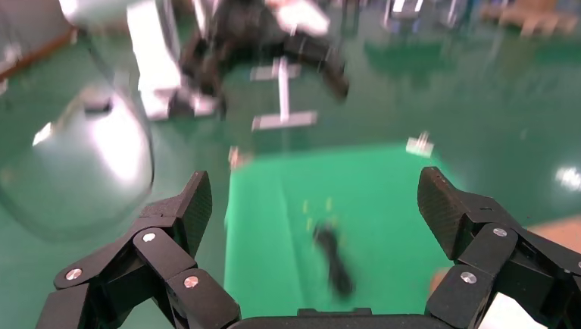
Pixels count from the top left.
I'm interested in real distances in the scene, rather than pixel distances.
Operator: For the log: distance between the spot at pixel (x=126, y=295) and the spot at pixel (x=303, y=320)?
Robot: The actual distance between the spot at pixel (x=126, y=295) and the spot at pixel (x=303, y=320) is close to 0.057 m.
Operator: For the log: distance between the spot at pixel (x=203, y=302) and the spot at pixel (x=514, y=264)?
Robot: The actual distance between the spot at pixel (x=203, y=302) and the spot at pixel (x=514, y=264) is close to 0.087 m.
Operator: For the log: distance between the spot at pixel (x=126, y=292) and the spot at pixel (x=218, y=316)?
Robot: The actual distance between the spot at pixel (x=126, y=292) and the spot at pixel (x=218, y=316) is close to 0.038 m.
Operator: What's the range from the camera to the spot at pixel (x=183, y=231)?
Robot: The spot at pixel (x=183, y=231) sits 0.116 m from the camera.
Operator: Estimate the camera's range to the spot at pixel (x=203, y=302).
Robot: Looking through the camera, the spot at pixel (x=203, y=302) is about 0.077 m away.
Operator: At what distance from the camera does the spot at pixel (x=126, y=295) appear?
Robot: In camera coordinates, the spot at pixel (x=126, y=295) has a depth of 0.096 m.
